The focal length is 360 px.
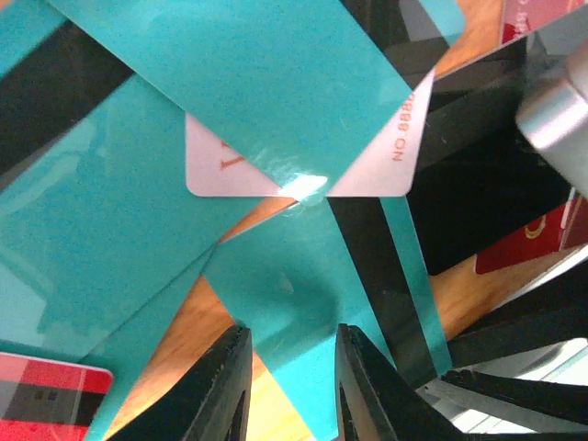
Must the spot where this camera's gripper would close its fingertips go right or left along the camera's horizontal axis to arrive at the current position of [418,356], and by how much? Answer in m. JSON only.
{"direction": "right", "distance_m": 0.042}

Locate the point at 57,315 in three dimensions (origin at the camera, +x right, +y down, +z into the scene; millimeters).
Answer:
(-50, 21, 77)

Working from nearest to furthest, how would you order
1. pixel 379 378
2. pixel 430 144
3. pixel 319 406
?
pixel 379 378 → pixel 430 144 → pixel 319 406

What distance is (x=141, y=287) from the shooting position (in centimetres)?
8.0

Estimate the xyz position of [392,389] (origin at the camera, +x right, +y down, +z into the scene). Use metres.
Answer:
(0.017, 0.029, 0.061)

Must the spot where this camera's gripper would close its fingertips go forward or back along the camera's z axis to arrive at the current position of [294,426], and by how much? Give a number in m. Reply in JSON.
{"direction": "forward", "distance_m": 0.019}

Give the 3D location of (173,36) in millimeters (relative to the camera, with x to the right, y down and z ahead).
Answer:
(-21, -32, 64)

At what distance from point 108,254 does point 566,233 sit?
0.134 meters

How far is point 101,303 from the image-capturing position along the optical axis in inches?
3.10

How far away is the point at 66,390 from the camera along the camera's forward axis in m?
0.082

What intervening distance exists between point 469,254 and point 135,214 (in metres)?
0.092

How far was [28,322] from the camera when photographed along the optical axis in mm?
75

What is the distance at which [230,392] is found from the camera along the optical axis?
76mm

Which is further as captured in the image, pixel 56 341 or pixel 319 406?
pixel 319 406

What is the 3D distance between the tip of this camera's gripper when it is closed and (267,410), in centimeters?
2.8

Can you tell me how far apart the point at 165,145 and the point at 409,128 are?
0.054 meters

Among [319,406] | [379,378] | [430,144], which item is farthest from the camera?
[319,406]

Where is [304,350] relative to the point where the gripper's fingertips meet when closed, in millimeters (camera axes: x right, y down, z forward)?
(3, 4, 7)

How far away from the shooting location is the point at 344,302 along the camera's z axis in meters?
0.100

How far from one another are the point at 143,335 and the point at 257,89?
0.203ft

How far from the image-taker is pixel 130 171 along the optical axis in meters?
0.070

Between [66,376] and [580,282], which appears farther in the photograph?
[580,282]

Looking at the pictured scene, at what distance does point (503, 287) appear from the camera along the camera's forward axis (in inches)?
4.65

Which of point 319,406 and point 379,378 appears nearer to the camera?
point 379,378

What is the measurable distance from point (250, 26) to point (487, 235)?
0.087 metres

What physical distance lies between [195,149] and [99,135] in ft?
0.057

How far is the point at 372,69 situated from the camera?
7.6 cm
